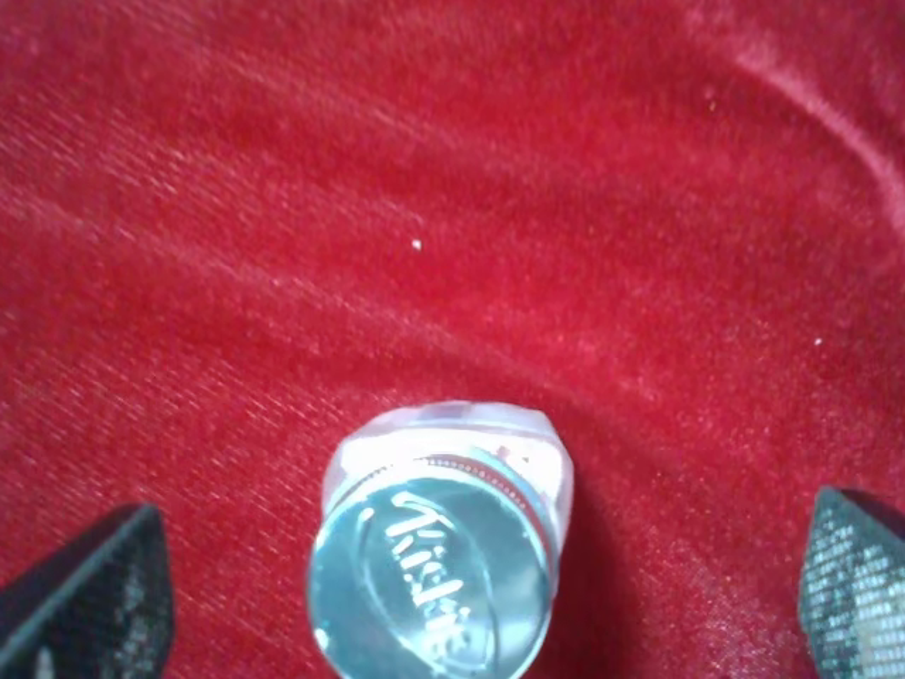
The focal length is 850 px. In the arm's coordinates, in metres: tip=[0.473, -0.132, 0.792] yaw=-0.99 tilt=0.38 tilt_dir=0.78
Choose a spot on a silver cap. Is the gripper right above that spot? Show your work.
Silver cap: at (431, 573)
Where the gripper would land: (482, 562)
Offset right in the image ≈ -0.006 m
Offset up in the image ≈ 0.002 m
Image right, in the arm's axes = (cos(yaw), sin(yaw)) = (cos(-0.99), sin(-0.99)) = (0.549, -0.836)
Image up, in the arm's axes = (-sin(yaw), cos(yaw)) = (0.836, 0.549)
Move = offset right × image right + offset up × image up = -0.006 × (0.549, -0.836) + 0.002 × (0.836, 0.549) = (-0.002, 0.006) m
Target = tip + move = (0.473, -0.132) + (-0.002, 0.006) = (0.471, -0.126) m
Length of the move = √((-0.002)² + 0.006²) = 0.006 m
Lined up (within 0.02 m)? 0.006 < 0.02, so yes
